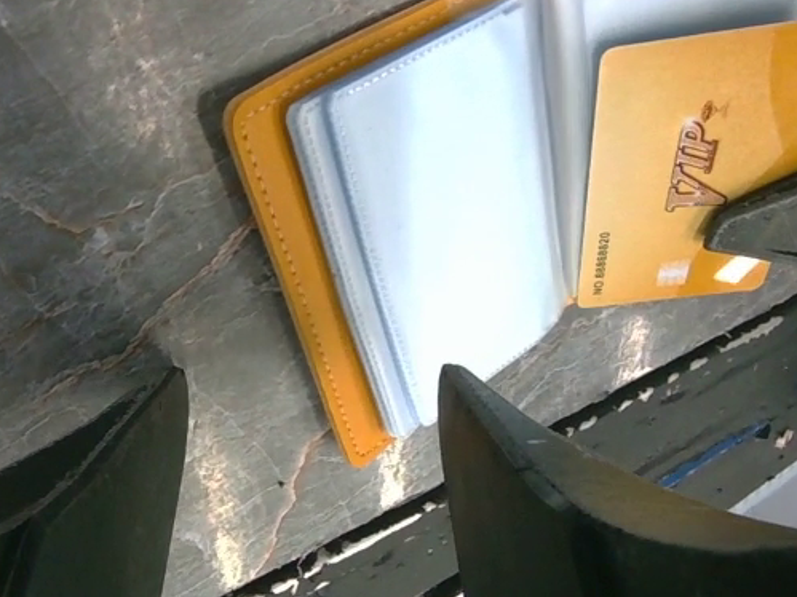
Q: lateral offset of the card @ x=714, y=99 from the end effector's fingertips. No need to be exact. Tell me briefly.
96 millimeters right to line up with the card.
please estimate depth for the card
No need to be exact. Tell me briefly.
About 162 millimeters from the camera.
